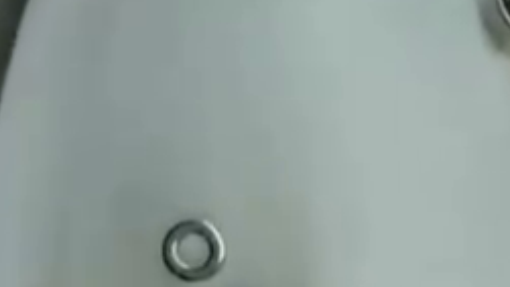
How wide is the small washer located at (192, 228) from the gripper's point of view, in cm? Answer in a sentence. In reality, the small washer located at (192, 228) is 1.8 cm wide.
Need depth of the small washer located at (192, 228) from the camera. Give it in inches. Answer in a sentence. In this image, the depth of the small washer located at (192, 228) is roughly 5.1 in.
